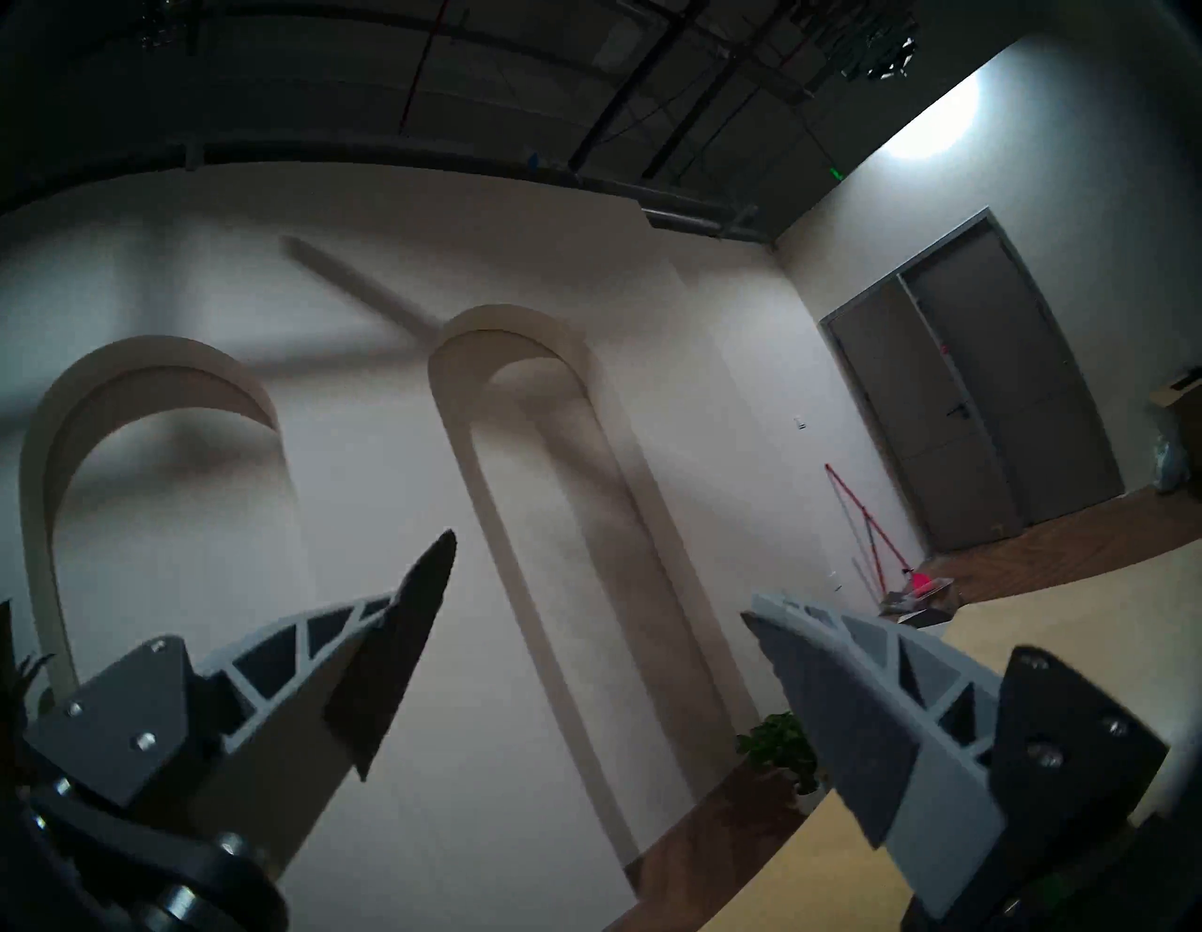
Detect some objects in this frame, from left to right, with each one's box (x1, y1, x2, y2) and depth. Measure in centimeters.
green potted plant: [736, 712, 828, 815]; 150.8 cm
gray double door: [827, 220, 1122, 552]; 288.1 cm

